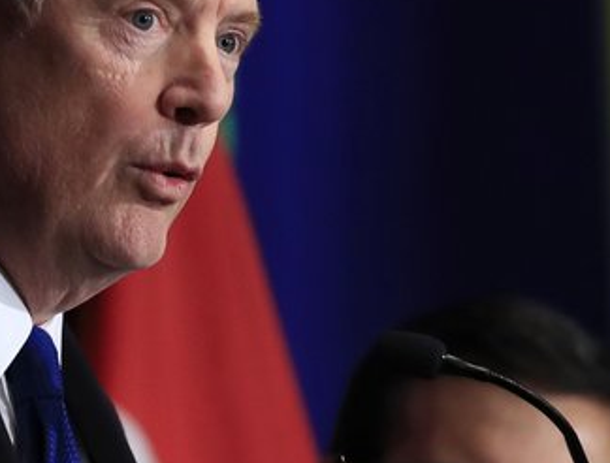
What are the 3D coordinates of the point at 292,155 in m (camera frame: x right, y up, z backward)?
(-0.02, 0.14, -8.91)

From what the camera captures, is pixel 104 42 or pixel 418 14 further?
pixel 418 14

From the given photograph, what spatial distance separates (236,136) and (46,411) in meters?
4.82

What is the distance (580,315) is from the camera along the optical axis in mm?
9471

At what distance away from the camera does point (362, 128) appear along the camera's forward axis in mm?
9209

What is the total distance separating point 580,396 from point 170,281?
4.47 feet

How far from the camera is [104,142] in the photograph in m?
3.94

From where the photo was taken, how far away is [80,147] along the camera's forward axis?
3.94m

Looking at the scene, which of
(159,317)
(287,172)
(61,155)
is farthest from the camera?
(287,172)

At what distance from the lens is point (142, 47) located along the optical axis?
398cm

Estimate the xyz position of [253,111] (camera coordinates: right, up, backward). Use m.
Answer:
(-0.10, 0.22, -8.80)

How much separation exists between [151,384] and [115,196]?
3.50 meters

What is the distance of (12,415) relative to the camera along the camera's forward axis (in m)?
3.88

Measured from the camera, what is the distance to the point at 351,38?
919 centimetres

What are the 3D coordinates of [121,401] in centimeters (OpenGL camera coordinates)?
(-28, -26, -729)

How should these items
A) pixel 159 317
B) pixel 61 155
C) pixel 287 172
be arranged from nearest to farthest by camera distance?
pixel 61 155, pixel 159 317, pixel 287 172

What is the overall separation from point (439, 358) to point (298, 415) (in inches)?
158

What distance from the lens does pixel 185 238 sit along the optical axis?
7.68 metres

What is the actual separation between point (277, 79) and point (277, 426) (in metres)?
1.23

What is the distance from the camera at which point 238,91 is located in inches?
344

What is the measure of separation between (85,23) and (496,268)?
18.5 feet

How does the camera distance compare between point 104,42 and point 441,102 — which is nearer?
point 104,42
